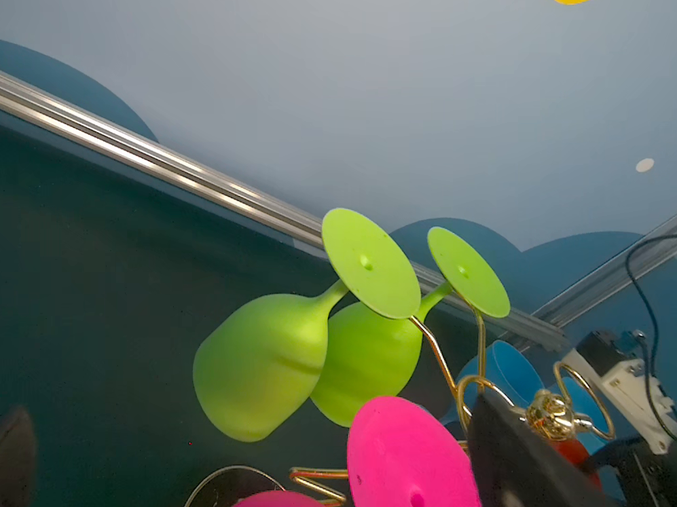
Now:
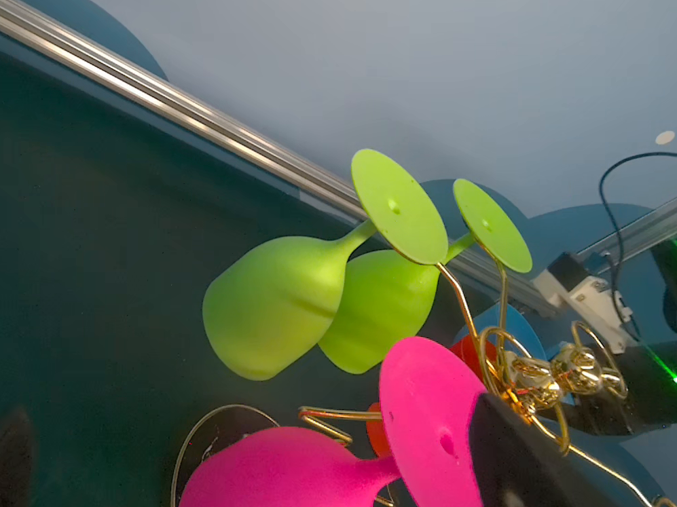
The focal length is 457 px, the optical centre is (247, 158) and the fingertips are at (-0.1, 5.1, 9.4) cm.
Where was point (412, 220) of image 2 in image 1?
[384, 275]
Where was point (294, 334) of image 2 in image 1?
[282, 394]
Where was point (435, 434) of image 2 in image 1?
[406, 494]
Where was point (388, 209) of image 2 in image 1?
[360, 266]
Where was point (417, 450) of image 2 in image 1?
out of view
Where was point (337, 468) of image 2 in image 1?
out of view
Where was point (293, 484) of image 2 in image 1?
out of view
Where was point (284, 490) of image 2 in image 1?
out of view
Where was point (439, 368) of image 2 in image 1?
[409, 425]
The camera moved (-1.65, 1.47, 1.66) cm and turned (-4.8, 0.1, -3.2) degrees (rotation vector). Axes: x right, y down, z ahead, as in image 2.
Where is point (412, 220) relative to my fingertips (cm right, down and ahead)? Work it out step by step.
Same point in image 1: (384, 275)
Lens distortion: small
With the camera's turn undone = (384, 275) rotated by (4.8, -0.1, 3.2) degrees = (375, 242)
Shift in x = 375 - 412 = -37 px
Pixels from centre = 375 - 247 = 128 px
Depth = (focal length * move right - pixels from centre * move ahead) / shift = (457 * (-1.65) - 128 * 1.66) / (-37) = (-754.05 - 212.48) / (-37) = -966.53 / (-37) = 26.1 cm
Right of the camera ≈ 9.4 cm
Down from the camera ≈ 3.3 cm
From the fingertips = (right, down, depth) - fingertips = (9.4, 3.3, 26.1) - (-0.1, 5.1, 9.4) = (9.5, -1.8, 16.7) cm
Between the fingers? no
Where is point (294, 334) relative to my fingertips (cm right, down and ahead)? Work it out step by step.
Same point in image 1: (282, 394)
Lens distortion: small
With the camera's turn undone = (282, 394) rotated by (4.8, -0.1, 3.2) degrees = (268, 349)
Shift in x = 268 - 294 = -26 px
Pixels from centre = 268 - 247 = 21 px
Depth = (focal length * move right - pixels from centre * move ahead) / shift = (457 * (-1.65) - 21 * 1.66) / (-26) = (-754.05 - 34.86) / (-26) = -788.91 / (-26) = 30.3 cm
Right of the camera ≈ 3.1 cm
Down from the camera ≈ 10.8 cm
From the fingertips = (right, down, depth) - fingertips = (3.1, 10.8, 30.3) - (-0.1, 5.1, 9.4) = (3.2, 5.7, 20.9) cm
Between the fingers? no
